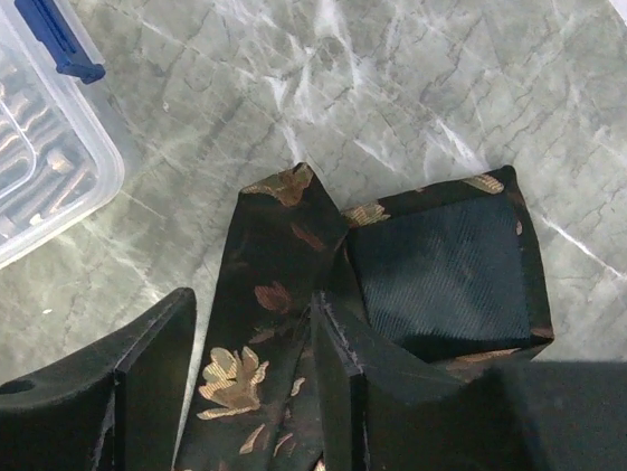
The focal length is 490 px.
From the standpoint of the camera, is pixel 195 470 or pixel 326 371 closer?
pixel 326 371

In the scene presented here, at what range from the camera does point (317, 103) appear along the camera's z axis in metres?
0.15

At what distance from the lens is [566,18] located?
0.491 ft

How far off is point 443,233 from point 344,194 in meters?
0.03

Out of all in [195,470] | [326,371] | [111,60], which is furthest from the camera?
[195,470]

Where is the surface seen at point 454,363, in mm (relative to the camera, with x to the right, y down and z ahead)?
(46, 42, 165)

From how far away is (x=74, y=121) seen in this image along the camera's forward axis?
4.40 inches

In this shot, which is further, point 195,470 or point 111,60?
point 195,470

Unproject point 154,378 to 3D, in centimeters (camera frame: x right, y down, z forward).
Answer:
(-3.4, 3.1, 10.1)

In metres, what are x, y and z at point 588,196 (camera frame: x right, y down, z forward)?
(0.087, -0.012, 0.162)

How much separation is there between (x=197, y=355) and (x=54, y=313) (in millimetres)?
52

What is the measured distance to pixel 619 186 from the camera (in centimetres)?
16.2

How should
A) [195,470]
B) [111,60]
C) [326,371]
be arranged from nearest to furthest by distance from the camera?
[326,371]
[111,60]
[195,470]

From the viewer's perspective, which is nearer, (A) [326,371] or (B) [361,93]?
(A) [326,371]

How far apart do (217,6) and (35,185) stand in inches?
3.03

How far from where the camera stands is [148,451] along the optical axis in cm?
9.5

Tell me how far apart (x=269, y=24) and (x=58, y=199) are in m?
0.08

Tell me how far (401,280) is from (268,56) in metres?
0.08

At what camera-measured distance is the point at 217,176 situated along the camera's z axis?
15.5cm

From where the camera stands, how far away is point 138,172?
0.502 ft

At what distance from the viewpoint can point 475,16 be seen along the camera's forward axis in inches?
5.83

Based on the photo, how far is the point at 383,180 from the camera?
0.518 feet
